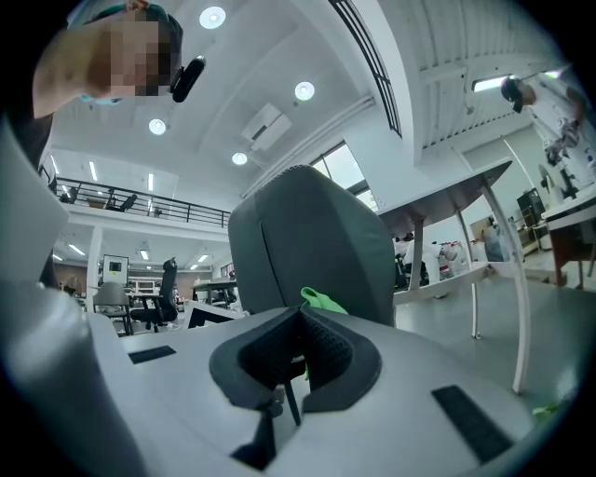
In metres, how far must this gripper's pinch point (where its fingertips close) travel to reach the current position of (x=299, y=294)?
0.171

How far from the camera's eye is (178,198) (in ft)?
14.362

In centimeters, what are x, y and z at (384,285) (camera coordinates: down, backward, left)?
(8.6, -21.9, -15.2)

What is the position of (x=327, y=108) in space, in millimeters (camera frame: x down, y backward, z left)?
(-4441, -3793, -1006)

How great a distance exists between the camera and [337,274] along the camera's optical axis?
0.742ft

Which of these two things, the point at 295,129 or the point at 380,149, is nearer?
the point at 380,149

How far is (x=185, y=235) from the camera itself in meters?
3.770

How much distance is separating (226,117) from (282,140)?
89.68 inches

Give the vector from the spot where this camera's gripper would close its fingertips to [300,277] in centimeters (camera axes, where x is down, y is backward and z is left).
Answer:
(2.4, -15.6, -1.1)

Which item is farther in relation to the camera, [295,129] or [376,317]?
[295,129]

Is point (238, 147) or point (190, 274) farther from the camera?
point (190, 274)

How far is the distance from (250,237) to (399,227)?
2.056ft

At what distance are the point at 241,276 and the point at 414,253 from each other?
69.1 cm

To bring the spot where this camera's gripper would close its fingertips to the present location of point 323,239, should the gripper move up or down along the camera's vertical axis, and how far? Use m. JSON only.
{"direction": "up", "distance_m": 0.048}

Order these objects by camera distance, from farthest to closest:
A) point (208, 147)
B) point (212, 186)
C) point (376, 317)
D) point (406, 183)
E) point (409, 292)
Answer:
point (212, 186), point (208, 147), point (406, 183), point (409, 292), point (376, 317)

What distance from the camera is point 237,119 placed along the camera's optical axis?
12.953 feet

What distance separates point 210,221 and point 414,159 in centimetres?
662.3

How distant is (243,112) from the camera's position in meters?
3.760

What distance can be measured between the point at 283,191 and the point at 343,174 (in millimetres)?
4552

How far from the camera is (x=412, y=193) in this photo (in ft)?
8.692

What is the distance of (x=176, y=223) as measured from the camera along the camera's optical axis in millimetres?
3571

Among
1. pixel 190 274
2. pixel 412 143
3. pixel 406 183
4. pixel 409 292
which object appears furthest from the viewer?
pixel 190 274

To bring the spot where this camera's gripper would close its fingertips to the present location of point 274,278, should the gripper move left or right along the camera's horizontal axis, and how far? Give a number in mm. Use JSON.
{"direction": "left", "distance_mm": 45}

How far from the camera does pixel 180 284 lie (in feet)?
22.287

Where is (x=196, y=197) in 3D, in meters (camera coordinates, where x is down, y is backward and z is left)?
(-1.600, -4.898, 4.120)

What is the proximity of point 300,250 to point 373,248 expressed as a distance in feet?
0.443

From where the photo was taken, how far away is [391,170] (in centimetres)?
297.4
